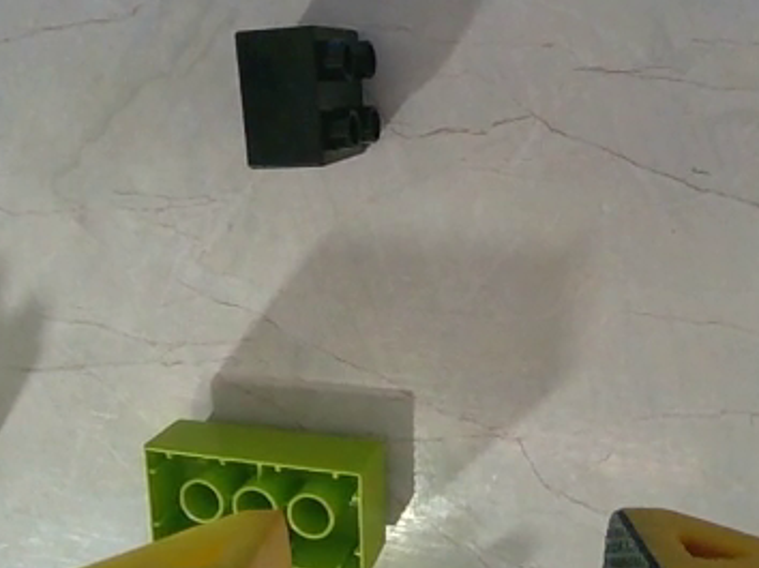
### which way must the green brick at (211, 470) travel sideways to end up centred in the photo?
right

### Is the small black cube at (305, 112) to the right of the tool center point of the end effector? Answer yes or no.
No

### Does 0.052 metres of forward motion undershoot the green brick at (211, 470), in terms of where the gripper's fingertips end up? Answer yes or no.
Yes

